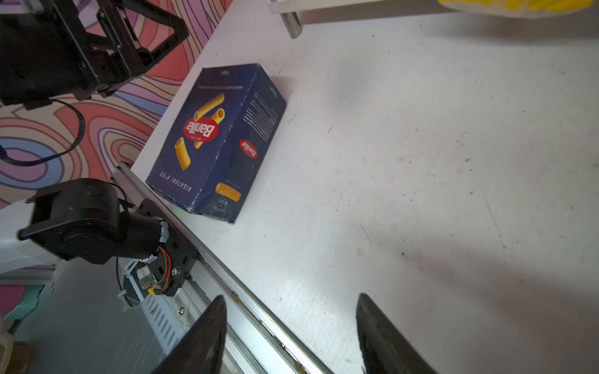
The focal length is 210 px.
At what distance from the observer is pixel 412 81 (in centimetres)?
24.8

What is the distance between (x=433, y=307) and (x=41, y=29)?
1.236 ft

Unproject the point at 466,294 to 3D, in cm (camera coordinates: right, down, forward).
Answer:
(14.3, 8.1, 16.6)

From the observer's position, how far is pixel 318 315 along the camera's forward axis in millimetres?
210

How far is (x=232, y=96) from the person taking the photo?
280 millimetres

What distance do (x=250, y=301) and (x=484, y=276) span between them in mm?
225

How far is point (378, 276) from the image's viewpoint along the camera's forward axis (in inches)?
7.77

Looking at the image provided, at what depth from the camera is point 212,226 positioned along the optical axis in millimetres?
318

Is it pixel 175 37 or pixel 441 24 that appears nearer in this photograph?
pixel 175 37

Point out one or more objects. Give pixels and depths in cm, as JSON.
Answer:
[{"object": "wide blue Barilla rigatoni box", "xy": [207, 139], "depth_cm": 27.7}]

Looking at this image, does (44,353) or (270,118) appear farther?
(44,353)

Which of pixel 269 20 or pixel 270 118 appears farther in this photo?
pixel 269 20

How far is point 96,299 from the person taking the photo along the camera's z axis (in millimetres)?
385

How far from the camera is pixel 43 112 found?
0.423 meters

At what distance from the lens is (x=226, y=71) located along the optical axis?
0.307 meters

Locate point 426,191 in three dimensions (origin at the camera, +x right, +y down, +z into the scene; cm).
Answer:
(13.5, 0.5, 20.3)

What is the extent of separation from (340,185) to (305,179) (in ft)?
0.150

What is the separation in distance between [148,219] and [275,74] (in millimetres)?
310
